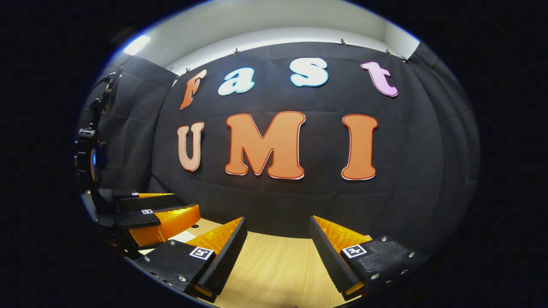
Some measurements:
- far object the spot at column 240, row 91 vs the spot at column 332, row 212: spot at column 240, row 91
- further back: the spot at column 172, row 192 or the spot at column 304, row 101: spot at column 172, row 192
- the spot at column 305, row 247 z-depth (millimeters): 509
